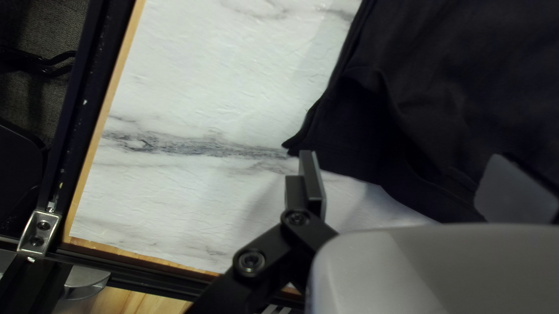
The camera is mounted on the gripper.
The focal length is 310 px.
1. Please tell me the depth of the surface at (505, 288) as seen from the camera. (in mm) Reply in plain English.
As far as I can tell, the surface at (505, 288) is 64 mm from the camera.
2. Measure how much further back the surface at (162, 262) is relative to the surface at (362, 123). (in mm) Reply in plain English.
With the surface at (362, 123) set to zero depth, the surface at (162, 262) sits at 48 mm.
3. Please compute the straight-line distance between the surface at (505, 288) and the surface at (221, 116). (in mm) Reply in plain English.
The real-world distance between the surface at (505, 288) and the surface at (221, 116) is approximately 187 mm.
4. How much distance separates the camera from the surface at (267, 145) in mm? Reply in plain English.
The surface at (267, 145) has a depth from the camera of 240 mm.
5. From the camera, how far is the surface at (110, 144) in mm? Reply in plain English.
The surface at (110, 144) is at a depth of 218 mm.
